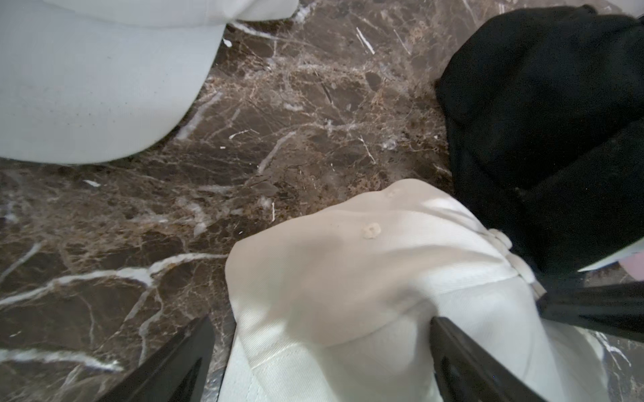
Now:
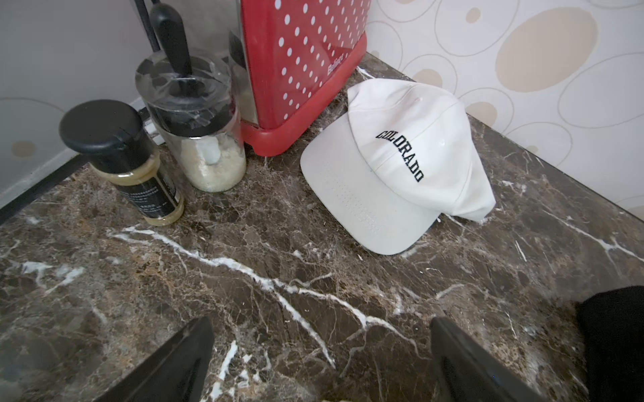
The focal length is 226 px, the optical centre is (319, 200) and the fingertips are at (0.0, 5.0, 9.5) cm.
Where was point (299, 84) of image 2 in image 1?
out of view
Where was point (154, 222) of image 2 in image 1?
out of view
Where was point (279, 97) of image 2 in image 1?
out of view
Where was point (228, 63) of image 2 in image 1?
out of view
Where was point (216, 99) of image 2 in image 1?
out of view
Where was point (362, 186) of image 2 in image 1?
out of view
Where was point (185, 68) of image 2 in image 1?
out of view
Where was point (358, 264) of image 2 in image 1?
[94, 196]
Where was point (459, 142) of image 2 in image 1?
out of view
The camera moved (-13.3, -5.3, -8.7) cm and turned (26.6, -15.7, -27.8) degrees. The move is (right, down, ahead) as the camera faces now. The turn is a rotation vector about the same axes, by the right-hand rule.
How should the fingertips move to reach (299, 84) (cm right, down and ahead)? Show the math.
Same point in image 1: out of view, so can't triangulate
Depth ≈ 23.3 cm
Right of the camera ≈ -2.1 cm
Down from the camera ≈ -11.3 cm
From the fingertips = (right, down, depth) - fingertips = (-2.1, -11.3, 23.3) - (0.0, 5.0, 9.5) = (-2.1, -16.3, 13.8) cm
Would the fingertips close on that exact spot? no
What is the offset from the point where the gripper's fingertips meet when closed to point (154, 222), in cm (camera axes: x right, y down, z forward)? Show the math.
Same point in image 1: out of view, so can't triangulate
Depth ≈ 21.0 cm
Right of the camera ≈ -15.4 cm
Down from the camera ≈ 1.9 cm
From the fingertips = (right, down, depth) - fingertips = (-15.4, 1.9, 21.0) - (0.0, 5.0, 9.5) = (-15.4, -3.1, 11.5) cm
Would the fingertips close on that exact spot? no
